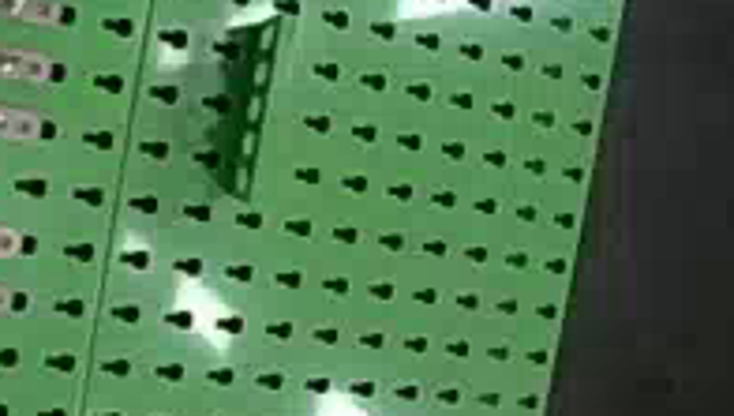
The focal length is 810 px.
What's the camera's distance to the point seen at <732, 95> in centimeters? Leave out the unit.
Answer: 101.7
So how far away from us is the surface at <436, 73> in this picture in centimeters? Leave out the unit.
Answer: 81.9
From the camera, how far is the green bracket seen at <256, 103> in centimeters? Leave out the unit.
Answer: 69.5
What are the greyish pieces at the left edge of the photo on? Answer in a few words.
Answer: On the green board
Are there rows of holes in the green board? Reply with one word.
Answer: Yes
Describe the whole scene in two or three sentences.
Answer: A green board, tilted in the view and covered with rows of dark keyhole-shaped slots, fills most of the photo. A green slotted piece sits on it near the top, some greyish pieces are at the left edge, and bright white reflections show on its surface. The area to the right of the board is dark and plain.
